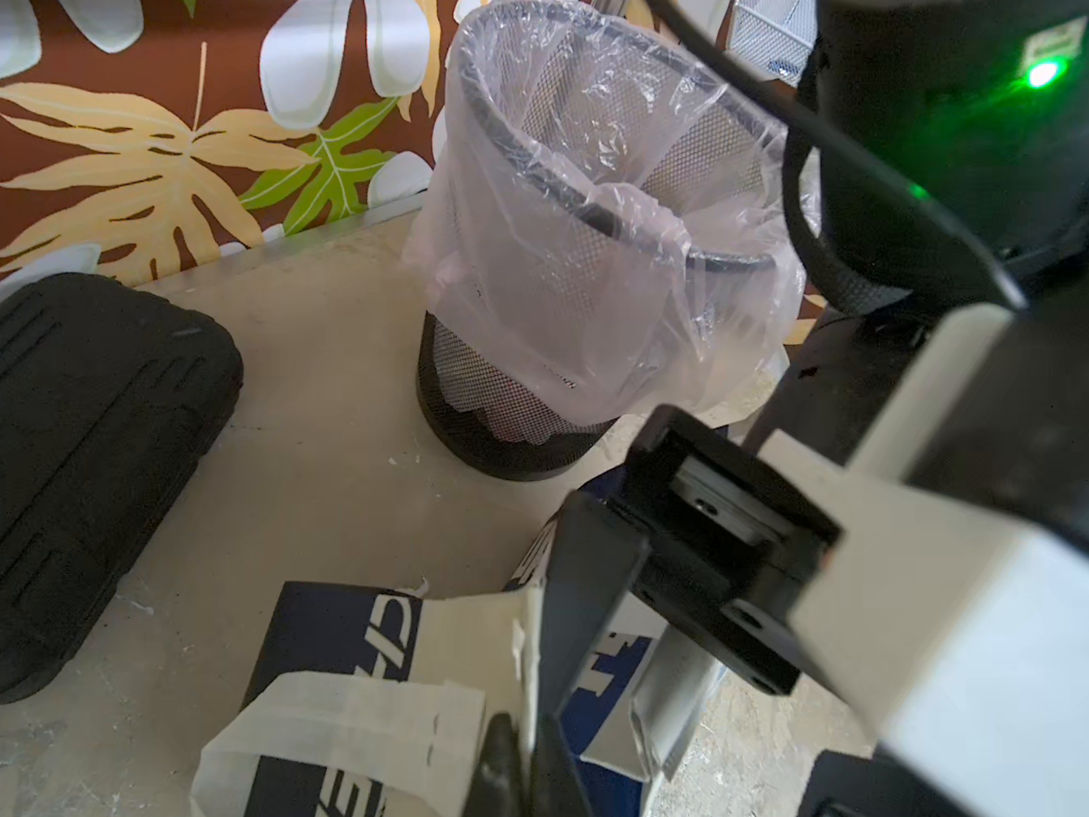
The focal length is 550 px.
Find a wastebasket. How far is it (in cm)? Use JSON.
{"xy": [598, 248], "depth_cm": 26.8}
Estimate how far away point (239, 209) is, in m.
0.519
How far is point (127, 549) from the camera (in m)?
0.332
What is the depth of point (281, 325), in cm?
49.4
